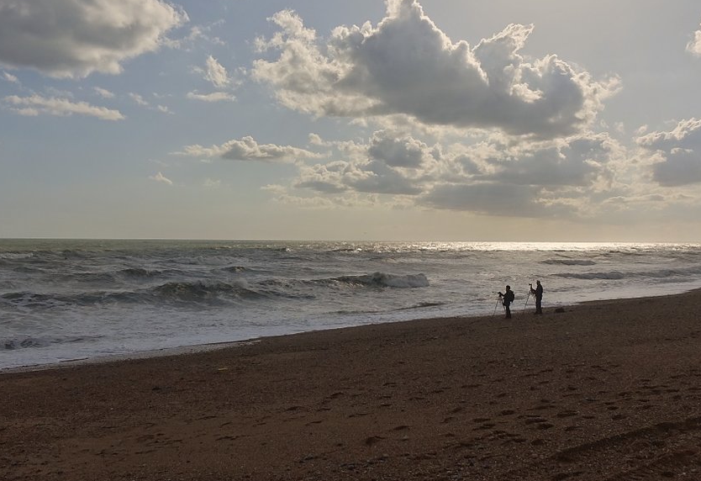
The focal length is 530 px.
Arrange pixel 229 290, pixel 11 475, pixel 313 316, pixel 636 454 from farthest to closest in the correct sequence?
pixel 229 290, pixel 313 316, pixel 11 475, pixel 636 454

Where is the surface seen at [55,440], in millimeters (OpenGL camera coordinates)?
(-4521, -3066, -8623)

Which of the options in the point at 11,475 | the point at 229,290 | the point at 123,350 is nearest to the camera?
the point at 11,475

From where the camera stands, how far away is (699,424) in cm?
667

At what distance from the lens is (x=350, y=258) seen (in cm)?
7431

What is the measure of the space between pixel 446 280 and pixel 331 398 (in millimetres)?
35072

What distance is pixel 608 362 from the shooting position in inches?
425

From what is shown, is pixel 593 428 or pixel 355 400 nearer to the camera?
pixel 593 428

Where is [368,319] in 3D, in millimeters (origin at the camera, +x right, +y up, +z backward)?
(814, -3445, -23323)

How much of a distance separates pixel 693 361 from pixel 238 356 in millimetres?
10912

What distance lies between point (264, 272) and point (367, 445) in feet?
131

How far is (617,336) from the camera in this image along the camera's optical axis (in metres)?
14.1

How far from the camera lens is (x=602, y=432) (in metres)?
6.68

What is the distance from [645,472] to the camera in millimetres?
5522

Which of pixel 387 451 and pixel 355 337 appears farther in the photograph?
pixel 355 337

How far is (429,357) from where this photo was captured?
515 inches

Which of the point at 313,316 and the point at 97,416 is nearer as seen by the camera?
the point at 97,416

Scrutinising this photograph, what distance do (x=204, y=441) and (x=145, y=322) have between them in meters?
16.1

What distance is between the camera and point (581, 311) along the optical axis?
2073 centimetres

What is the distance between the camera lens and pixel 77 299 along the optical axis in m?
27.7

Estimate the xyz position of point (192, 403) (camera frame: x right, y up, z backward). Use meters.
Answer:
(-2.96, -3.05, -10.37)

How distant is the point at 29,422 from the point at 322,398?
5.00 m

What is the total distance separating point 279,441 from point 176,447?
1.46 meters
